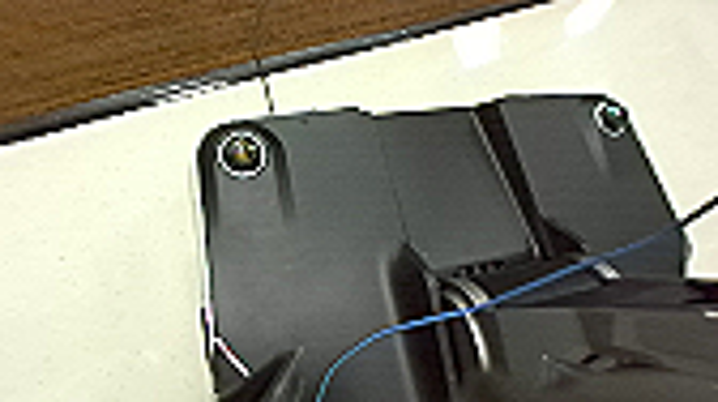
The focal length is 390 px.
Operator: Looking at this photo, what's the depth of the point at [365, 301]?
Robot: That's 41.7 centimetres.
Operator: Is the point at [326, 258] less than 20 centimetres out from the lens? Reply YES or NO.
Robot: NO
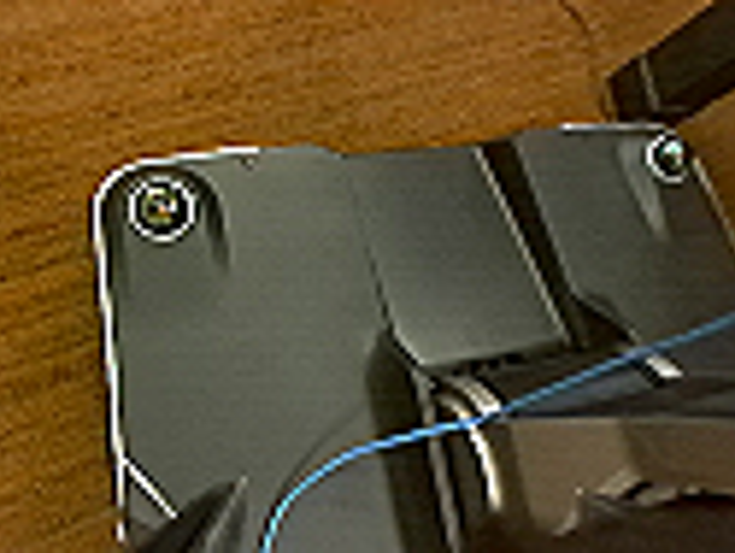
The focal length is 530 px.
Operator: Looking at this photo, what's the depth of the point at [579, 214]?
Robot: That's 57.1 centimetres.
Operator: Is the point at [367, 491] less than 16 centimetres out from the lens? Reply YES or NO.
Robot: NO
